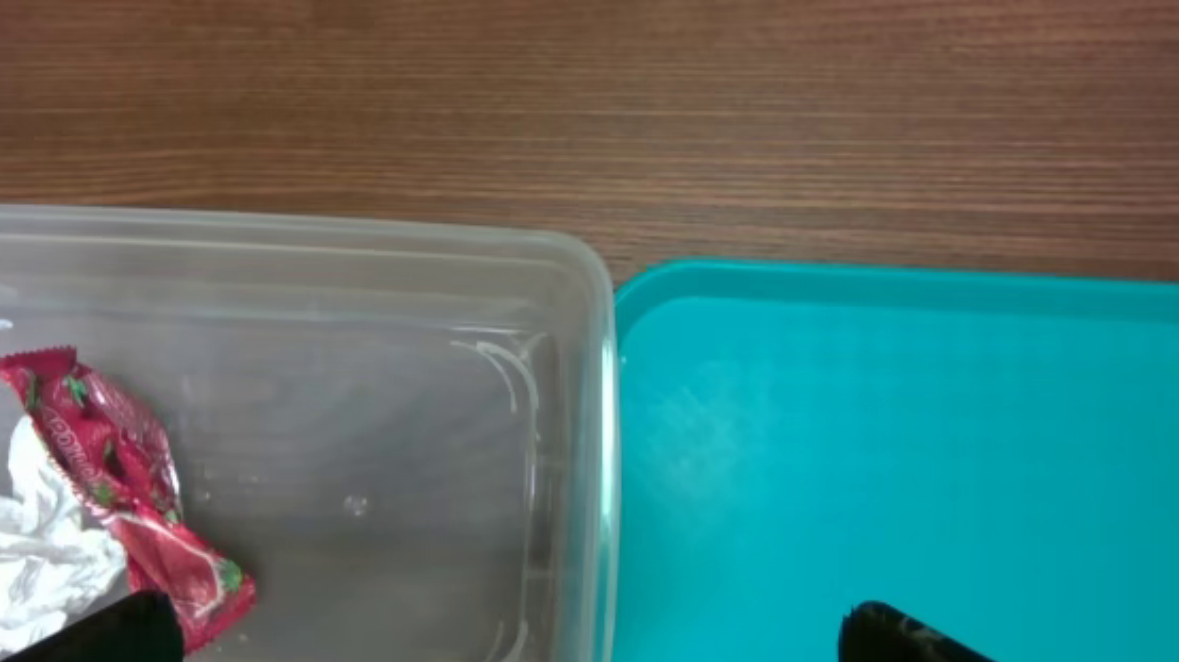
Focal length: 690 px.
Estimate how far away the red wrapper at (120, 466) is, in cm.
27.0
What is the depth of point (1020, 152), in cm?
31.6
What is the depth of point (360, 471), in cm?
30.7
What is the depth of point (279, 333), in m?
0.315
